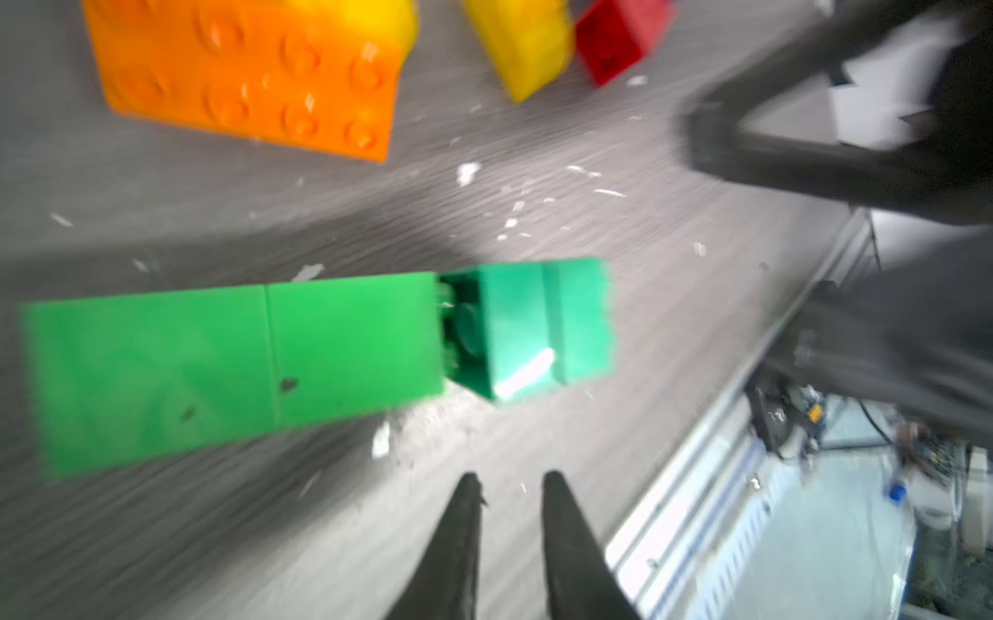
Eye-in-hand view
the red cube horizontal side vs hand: right
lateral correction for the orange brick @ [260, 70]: left
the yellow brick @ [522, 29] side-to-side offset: right: 0.6 cm
